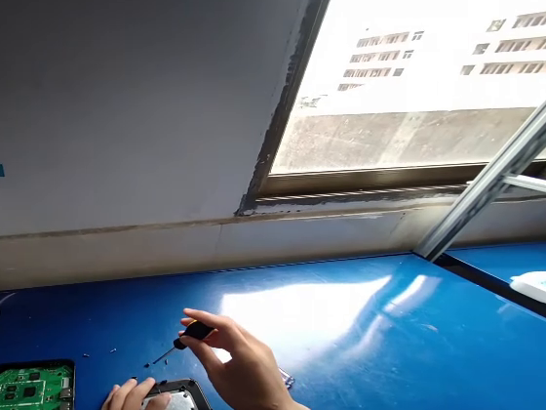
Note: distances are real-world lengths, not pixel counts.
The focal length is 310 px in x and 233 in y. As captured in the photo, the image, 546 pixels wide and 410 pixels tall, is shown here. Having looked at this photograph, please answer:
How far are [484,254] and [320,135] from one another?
70.83 inches

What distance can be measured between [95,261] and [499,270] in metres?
0.84

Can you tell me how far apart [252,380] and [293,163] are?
8.301ft

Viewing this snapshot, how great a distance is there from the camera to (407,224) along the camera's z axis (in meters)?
0.92

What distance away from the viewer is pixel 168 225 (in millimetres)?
572

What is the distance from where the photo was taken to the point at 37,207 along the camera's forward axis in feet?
1.35

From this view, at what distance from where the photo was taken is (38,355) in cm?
30.7

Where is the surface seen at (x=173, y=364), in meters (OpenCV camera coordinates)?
(-0.114, 0.286, 0.382)

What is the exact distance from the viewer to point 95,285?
52.1 centimetres

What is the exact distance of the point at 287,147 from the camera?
2532 millimetres

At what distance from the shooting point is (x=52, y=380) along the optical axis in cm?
28.5

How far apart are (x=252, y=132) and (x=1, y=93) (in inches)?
14.57

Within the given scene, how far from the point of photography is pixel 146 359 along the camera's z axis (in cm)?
37.4

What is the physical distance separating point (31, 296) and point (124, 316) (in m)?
0.18

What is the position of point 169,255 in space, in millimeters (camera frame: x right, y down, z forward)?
(-184, 128, 595)

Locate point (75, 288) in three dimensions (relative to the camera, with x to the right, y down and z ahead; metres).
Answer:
(-0.349, 0.207, 0.491)

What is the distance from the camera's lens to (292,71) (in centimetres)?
54.1
